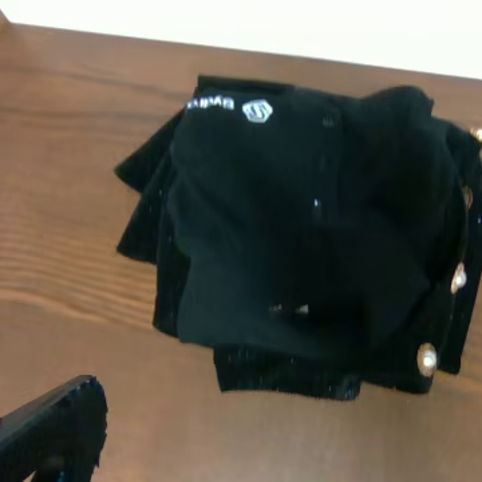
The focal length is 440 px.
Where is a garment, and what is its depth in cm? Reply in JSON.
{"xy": [307, 226], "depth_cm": 33.6}
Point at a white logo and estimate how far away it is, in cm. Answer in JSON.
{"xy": [256, 107], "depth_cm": 35.7}
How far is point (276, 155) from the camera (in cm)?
34.5
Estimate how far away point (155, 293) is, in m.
0.409
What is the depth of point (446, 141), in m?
0.396
